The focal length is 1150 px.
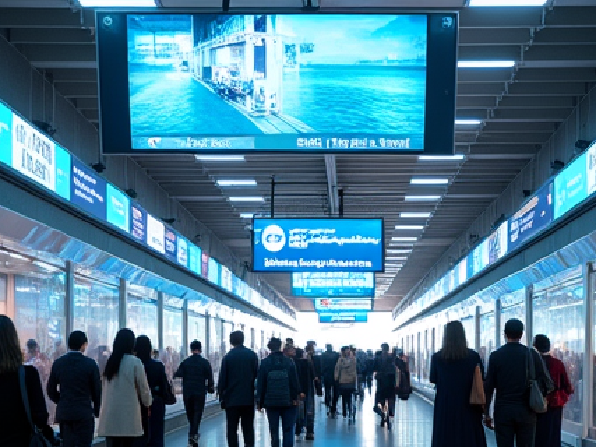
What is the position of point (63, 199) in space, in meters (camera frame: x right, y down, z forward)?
(-2.59, -0.27, 12.82)

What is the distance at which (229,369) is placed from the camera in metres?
12.3

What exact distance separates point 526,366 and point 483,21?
3425mm

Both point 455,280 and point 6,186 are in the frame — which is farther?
point 455,280

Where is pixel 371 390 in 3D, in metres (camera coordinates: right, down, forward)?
(2.85, 6.40, 44.03)

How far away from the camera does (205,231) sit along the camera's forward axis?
95.0ft

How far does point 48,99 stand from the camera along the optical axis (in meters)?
13.1

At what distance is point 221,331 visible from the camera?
30.1 metres

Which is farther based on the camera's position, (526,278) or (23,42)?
(526,278)

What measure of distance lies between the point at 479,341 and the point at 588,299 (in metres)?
10.6

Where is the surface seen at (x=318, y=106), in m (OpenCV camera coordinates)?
(0.15, -0.82, 8.10)

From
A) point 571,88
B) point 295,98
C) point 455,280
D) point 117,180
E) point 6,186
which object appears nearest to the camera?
point 295,98

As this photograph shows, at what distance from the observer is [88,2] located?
10.3 m

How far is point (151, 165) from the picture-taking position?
1926 centimetres

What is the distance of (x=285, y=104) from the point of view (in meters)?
8.10

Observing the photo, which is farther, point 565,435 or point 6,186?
point 565,435

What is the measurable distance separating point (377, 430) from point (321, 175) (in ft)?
15.2

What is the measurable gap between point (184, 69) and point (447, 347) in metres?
3.26

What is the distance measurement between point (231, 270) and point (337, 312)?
828 inches

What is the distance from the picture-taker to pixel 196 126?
8.21 meters

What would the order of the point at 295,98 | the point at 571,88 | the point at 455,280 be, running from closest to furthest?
the point at 295,98
the point at 571,88
the point at 455,280

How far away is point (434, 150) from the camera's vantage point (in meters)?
8.21

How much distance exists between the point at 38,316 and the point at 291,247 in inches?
241
